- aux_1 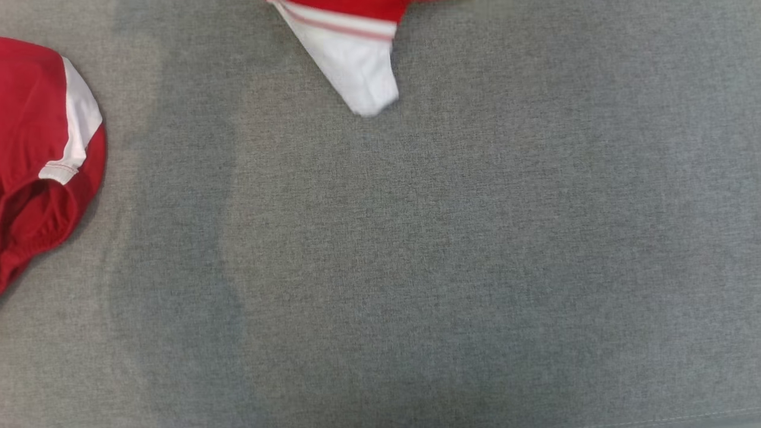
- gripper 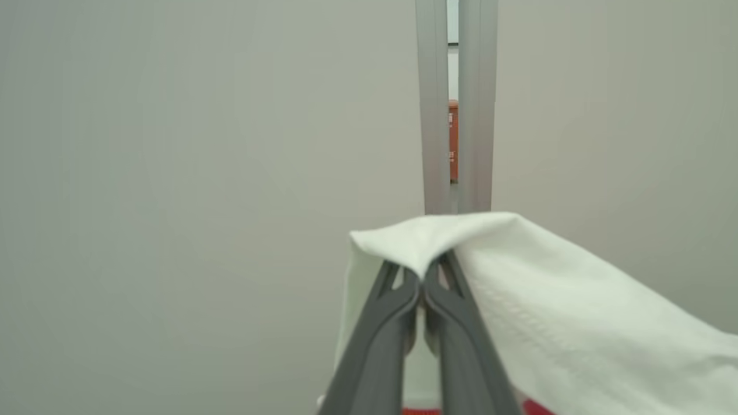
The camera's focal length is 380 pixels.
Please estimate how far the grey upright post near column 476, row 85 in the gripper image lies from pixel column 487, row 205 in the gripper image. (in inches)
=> 5.2
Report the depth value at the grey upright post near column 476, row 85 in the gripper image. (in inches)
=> 14.9
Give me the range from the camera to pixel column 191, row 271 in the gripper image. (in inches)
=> 16.1
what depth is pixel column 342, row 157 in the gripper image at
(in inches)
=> 15.3
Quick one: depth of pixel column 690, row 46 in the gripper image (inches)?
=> 15.3
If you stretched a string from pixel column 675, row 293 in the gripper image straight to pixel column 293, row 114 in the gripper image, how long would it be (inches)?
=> 22.3
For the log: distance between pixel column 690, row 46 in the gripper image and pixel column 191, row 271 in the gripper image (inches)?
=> 23.5
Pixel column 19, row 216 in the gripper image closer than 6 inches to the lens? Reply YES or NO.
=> NO.
